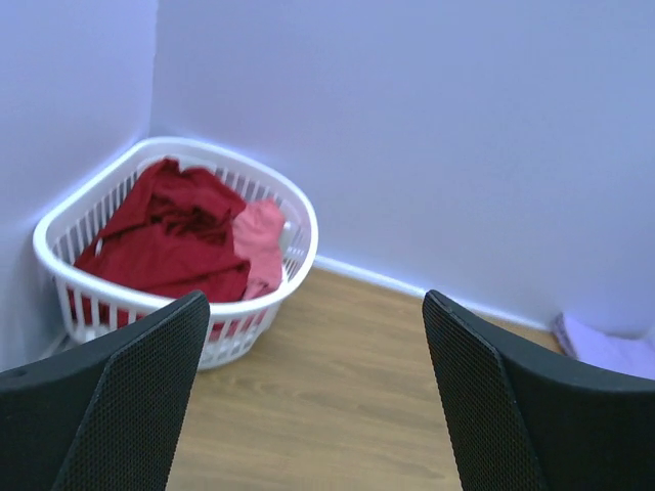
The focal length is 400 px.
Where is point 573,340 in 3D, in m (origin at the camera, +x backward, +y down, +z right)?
(-0.875, 0.198, 0.536)

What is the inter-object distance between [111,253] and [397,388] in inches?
19.05

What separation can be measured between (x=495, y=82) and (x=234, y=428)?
0.659 m

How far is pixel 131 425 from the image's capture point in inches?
3.70

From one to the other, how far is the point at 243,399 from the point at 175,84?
53.1 centimetres

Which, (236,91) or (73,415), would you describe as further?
(236,91)

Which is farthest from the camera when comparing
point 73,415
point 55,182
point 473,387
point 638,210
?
point 638,210

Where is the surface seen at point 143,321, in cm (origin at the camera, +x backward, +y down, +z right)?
(-11.1, 2.0, -5.2)

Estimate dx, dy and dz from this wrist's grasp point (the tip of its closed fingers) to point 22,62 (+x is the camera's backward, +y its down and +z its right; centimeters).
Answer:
(-22.7, -19.6, -28.6)

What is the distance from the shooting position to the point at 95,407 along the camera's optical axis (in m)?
0.080

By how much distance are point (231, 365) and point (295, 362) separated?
100 mm

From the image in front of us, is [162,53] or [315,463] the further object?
[162,53]

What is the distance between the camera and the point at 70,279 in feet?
1.410

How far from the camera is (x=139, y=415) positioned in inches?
3.85

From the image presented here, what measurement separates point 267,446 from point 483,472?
1.575 feet

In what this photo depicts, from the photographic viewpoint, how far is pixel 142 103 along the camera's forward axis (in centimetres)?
67.3

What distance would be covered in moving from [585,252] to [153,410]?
0.937 meters

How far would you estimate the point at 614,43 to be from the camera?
0.616 m

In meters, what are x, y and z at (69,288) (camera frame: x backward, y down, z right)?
(-0.469, 0.046, -0.309)

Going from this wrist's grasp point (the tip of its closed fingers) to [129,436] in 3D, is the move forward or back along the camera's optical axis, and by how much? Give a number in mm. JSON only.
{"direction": "back", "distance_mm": 56}

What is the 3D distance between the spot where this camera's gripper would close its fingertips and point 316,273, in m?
0.675

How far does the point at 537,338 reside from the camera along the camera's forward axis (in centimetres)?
91.1

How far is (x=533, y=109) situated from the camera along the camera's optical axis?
67.7 centimetres

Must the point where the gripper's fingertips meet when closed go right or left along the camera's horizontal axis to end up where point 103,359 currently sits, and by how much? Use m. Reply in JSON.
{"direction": "left", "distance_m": 0.042}

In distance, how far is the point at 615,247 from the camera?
2.709 feet

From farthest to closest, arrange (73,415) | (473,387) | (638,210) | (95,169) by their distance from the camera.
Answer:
(638,210)
(95,169)
(473,387)
(73,415)

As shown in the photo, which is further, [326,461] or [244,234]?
[244,234]
